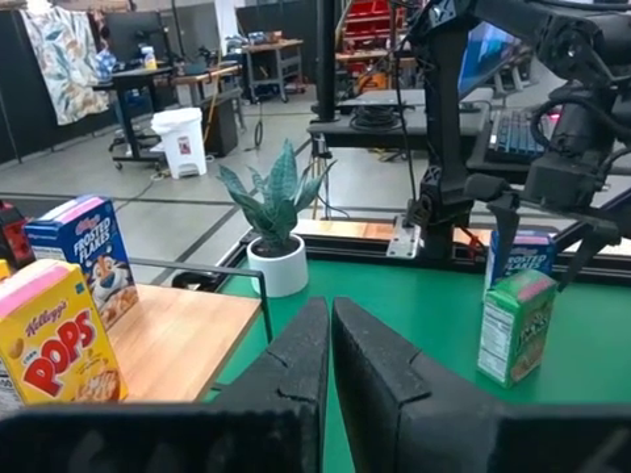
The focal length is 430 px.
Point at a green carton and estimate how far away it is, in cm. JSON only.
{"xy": [521, 296], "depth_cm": 45.3}
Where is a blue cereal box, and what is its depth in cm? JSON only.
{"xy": [74, 237], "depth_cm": 38.1}
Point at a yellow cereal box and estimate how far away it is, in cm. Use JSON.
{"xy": [25, 330], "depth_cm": 26.0}
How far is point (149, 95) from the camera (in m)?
4.75
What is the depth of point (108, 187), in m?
4.11
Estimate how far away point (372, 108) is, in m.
1.18
